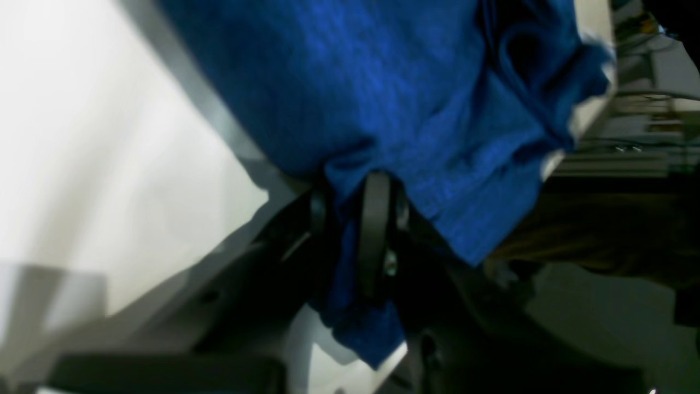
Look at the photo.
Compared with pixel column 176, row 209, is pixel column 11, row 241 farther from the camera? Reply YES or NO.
NO.

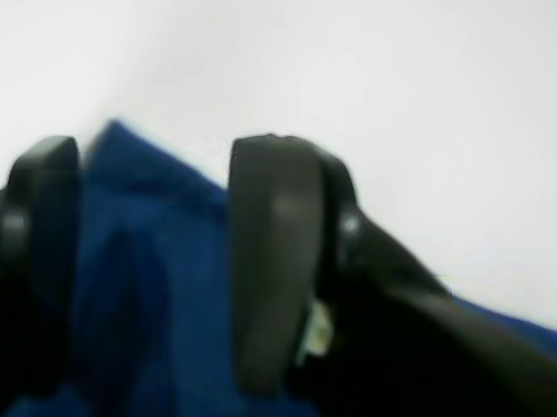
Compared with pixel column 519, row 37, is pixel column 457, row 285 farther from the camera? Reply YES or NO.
NO.

